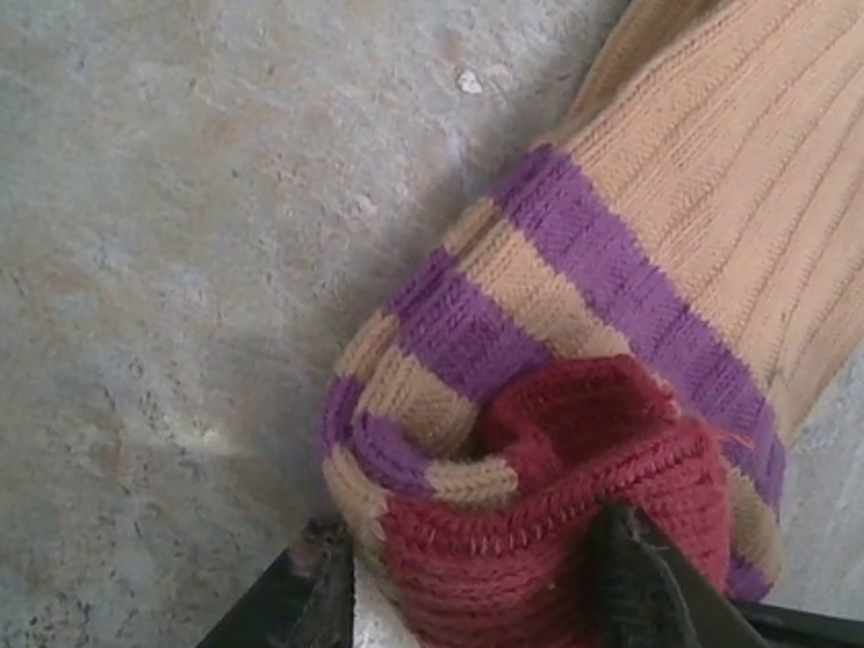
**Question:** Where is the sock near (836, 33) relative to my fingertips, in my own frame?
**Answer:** 60 millimeters right, then 47 millimeters up, then 67 millimeters forward.

